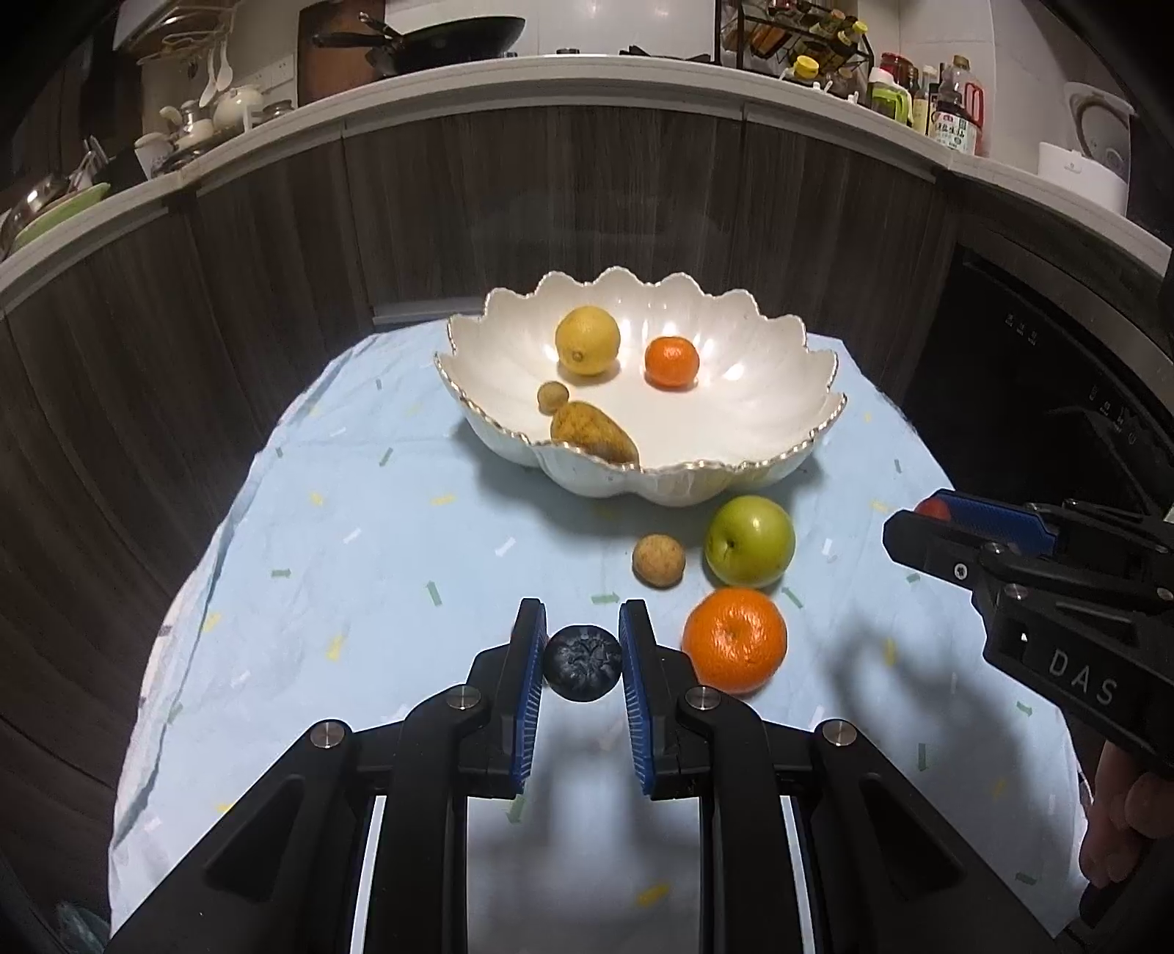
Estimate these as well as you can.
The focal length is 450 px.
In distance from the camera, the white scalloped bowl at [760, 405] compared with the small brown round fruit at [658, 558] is farther.
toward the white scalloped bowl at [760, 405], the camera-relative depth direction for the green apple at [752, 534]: farther
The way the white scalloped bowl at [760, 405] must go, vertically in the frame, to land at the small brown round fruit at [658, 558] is down.
